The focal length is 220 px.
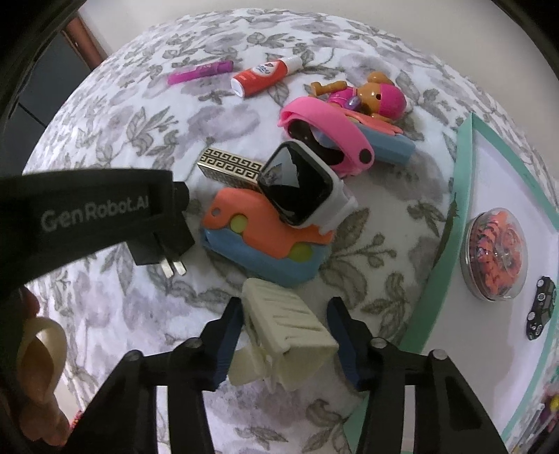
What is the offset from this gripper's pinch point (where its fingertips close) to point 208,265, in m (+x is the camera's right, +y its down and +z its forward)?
(-0.050, -0.024, 0.004)

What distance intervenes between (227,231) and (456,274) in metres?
0.161

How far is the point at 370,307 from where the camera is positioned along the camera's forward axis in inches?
4.82

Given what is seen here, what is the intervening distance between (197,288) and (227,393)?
0.075 m

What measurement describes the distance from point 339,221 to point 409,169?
94 mm

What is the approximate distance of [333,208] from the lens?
0.094m

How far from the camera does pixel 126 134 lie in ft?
0.541

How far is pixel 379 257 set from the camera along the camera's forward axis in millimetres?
128

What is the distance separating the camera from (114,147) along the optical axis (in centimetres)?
16.3

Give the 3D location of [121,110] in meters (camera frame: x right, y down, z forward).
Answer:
(-0.211, -0.176, 0.177)

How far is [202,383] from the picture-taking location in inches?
2.38

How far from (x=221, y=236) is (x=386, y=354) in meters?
0.099

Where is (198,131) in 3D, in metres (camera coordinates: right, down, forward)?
(-0.073, -0.098, 0.156)

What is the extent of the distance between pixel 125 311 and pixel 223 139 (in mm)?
157

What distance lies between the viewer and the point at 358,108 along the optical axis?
129 mm

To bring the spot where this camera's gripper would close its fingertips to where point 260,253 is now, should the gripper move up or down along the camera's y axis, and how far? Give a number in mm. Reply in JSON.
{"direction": "up", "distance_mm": 33}

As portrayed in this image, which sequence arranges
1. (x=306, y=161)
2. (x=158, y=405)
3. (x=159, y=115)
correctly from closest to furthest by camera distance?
(x=306, y=161), (x=158, y=405), (x=159, y=115)

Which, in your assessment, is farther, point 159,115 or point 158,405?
point 159,115

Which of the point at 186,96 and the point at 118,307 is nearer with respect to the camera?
the point at 118,307

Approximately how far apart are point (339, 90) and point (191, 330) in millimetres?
204

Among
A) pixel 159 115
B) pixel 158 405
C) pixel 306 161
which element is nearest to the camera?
pixel 306 161

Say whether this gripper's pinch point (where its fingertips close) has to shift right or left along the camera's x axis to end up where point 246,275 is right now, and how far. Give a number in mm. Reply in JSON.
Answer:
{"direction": "left", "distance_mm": 24}

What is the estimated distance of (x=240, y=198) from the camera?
117 millimetres

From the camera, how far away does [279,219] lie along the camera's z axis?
0.113 meters

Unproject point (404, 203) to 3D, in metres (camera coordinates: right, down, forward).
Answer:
(0.086, -0.030, 0.134)

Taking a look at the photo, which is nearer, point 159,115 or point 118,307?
point 118,307

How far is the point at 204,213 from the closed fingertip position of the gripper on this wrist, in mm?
82
